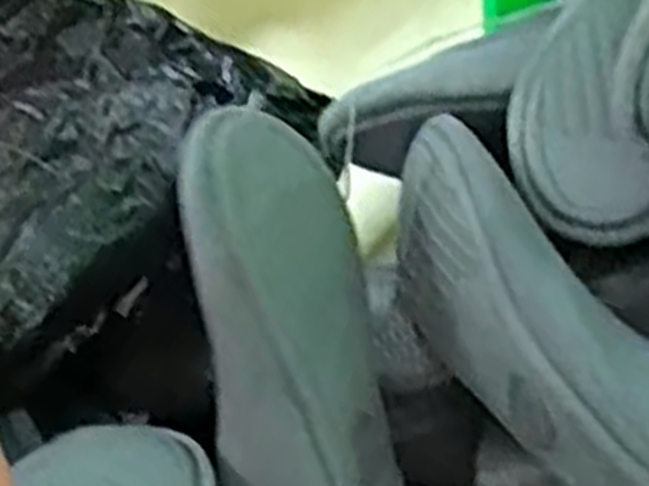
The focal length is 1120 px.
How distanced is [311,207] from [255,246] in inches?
1.96

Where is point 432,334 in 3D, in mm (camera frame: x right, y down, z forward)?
(51, 43, 525)

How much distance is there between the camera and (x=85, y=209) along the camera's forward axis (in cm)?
53.5

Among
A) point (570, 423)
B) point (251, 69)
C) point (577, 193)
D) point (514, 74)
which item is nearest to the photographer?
point (570, 423)

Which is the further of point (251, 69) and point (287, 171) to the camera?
point (251, 69)

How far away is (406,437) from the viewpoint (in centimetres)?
56.8

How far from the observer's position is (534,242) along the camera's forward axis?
478 mm

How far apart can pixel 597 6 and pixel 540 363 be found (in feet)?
0.632

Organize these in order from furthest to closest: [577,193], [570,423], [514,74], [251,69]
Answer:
1. [251,69]
2. [514,74]
3. [577,193]
4. [570,423]

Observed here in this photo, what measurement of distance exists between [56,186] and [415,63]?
197 mm

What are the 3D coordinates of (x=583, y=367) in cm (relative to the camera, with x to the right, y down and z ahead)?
(10.2, 4.9, 43.8)

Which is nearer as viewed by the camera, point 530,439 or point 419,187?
point 530,439

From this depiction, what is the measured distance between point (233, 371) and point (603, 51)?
22.1cm

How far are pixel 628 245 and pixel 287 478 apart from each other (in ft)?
0.599

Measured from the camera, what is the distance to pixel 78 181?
544 millimetres

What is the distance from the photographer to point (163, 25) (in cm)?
71.3

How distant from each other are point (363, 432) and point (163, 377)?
133 mm

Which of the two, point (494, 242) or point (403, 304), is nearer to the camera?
point (494, 242)

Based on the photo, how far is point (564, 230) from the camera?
0.501m

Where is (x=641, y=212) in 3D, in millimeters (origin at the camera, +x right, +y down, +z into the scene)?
(138, -14, 481)

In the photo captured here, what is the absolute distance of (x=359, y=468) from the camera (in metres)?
0.493

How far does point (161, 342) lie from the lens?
58.1cm

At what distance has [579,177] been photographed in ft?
1.615
